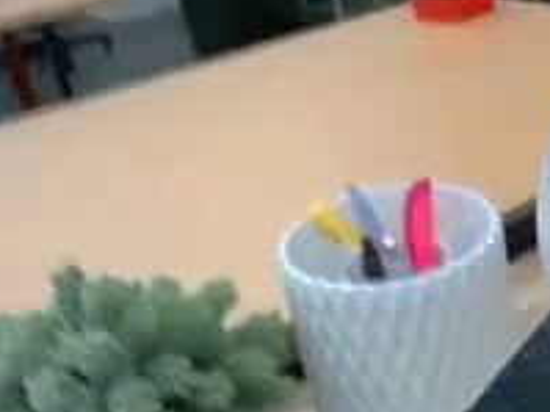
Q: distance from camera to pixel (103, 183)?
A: 39.3 in
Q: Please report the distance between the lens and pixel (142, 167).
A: 40.6 in
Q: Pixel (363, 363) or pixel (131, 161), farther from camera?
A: Pixel (131, 161)
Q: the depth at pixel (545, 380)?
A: 3.1 in
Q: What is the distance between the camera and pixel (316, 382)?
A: 19.2 in
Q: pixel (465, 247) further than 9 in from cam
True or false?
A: True
